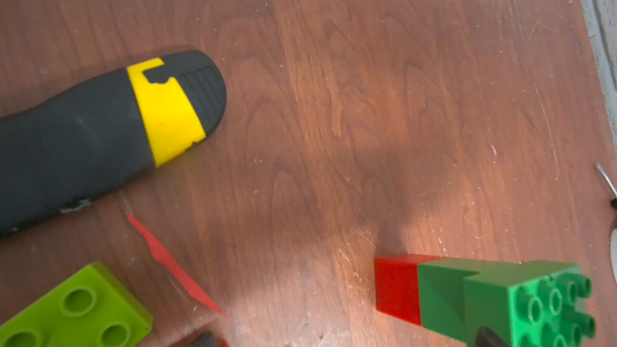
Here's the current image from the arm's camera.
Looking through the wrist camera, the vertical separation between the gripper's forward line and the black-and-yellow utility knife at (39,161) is 5 centimeters up.
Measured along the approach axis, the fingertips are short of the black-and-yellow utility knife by 3 centimeters.
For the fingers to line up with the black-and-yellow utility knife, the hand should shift 11 centimeters left.
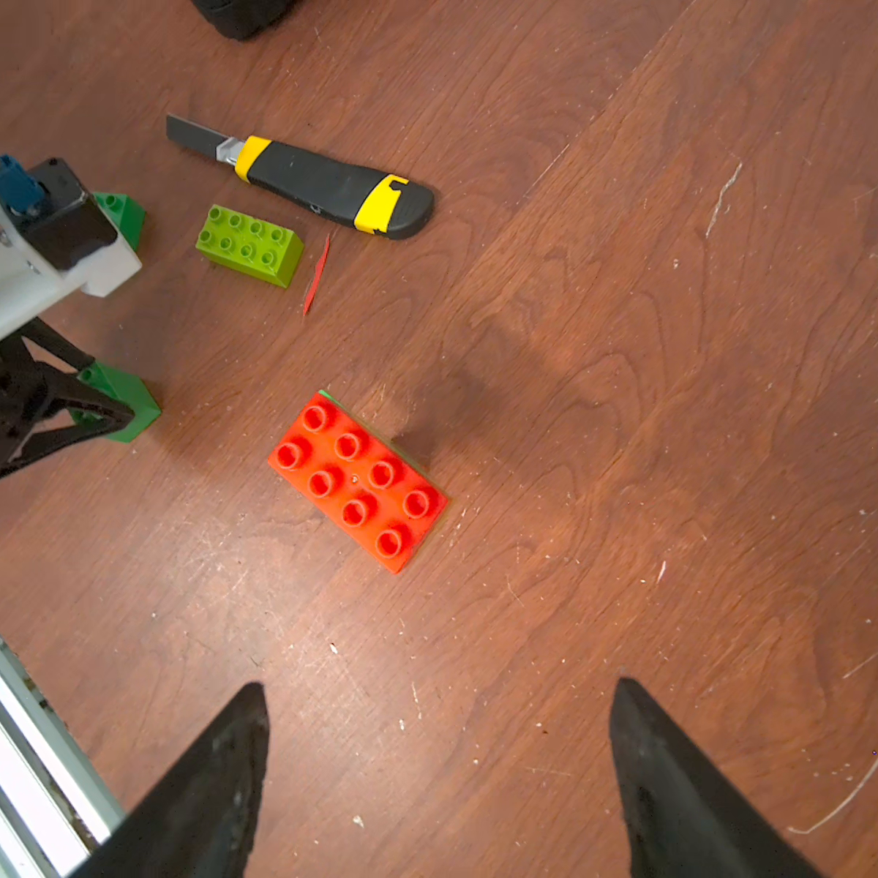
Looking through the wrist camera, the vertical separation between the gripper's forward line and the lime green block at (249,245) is 4 centimeters up.
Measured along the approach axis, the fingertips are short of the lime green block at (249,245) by 27 centimeters.
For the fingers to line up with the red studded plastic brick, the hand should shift 4 centimeters left.
